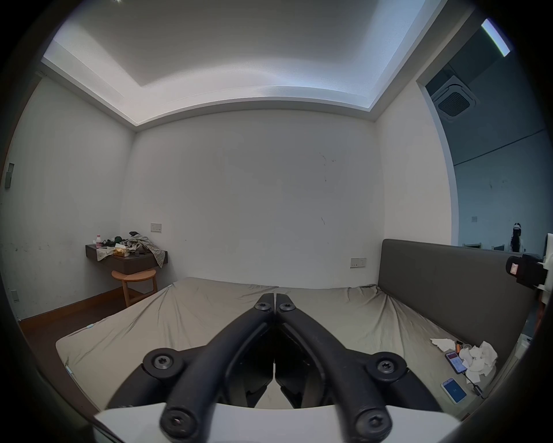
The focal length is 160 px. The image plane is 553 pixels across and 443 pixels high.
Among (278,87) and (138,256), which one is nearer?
(138,256)

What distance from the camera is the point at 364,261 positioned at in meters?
1.462

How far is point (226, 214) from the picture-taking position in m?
1.535

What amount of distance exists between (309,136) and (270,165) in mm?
520

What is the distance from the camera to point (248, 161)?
1.545 meters

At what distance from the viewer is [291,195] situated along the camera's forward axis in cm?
151.6

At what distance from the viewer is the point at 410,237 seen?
42.03 inches

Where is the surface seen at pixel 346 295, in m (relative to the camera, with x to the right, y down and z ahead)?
(0.606, 0.643, 1.264)

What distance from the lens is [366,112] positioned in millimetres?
1383

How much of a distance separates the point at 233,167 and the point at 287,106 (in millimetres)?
898

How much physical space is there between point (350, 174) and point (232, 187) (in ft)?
3.862

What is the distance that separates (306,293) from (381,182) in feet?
4.441

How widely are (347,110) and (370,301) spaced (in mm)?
1900

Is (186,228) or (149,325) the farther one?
(186,228)

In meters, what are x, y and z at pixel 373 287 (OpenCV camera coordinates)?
(0.971, 0.658, 1.377)

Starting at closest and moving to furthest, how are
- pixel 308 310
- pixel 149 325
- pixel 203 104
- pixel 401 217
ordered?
pixel 149 325 → pixel 308 310 → pixel 401 217 → pixel 203 104

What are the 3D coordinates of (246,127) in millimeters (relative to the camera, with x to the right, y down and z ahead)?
(-331, -1024, 1561)

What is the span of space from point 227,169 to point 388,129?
68.50 inches

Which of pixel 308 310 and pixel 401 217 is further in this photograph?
pixel 401 217

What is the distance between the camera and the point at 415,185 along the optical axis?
0.998 m

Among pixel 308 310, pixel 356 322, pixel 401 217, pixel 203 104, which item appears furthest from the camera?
pixel 203 104

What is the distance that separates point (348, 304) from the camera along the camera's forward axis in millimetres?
1091

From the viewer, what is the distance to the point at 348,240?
4.847ft
